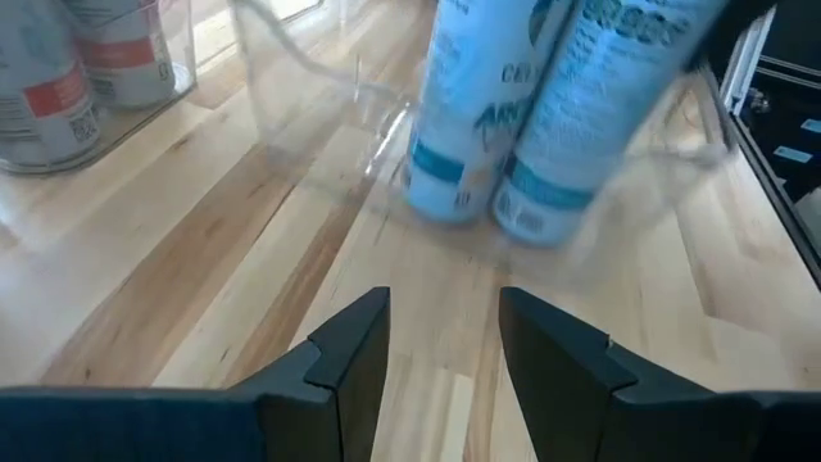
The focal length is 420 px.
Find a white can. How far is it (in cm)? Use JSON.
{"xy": [118, 27], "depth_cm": 24.7}
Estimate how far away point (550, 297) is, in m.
0.24
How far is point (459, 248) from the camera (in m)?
0.26
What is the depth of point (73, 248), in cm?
20.8
